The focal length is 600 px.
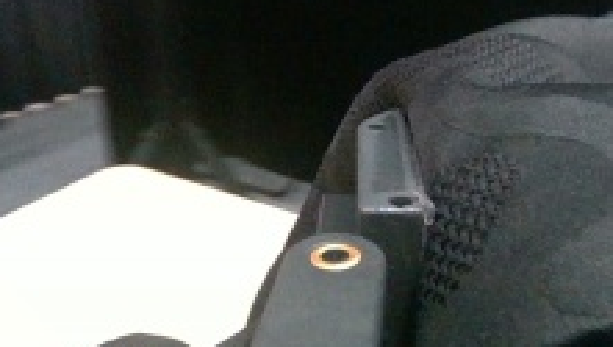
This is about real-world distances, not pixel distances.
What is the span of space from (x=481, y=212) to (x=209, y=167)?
1.44 metres

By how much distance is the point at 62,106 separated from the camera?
256.2cm

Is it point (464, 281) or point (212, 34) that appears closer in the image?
point (464, 281)

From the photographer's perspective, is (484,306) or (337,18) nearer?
(484,306)

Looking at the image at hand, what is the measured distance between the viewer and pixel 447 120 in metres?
0.09

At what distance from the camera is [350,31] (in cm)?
113.6

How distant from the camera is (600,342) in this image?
59 millimetres

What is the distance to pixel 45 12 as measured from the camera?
2323mm

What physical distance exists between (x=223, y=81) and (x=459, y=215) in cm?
134.0

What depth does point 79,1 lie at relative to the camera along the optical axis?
2417 mm

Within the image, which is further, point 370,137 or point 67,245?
point 67,245

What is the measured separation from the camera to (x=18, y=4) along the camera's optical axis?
223.1 cm

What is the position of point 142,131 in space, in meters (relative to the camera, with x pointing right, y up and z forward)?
(-0.401, 0.106, 1.534)

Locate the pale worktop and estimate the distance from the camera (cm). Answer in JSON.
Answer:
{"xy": [106, 267], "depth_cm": 52.1}

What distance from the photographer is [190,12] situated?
1.36m

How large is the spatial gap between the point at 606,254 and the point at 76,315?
0.46 m

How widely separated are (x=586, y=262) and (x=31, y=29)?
2.53 m

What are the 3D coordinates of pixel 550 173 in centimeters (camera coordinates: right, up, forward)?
(3.1, 0.0, 7.5)
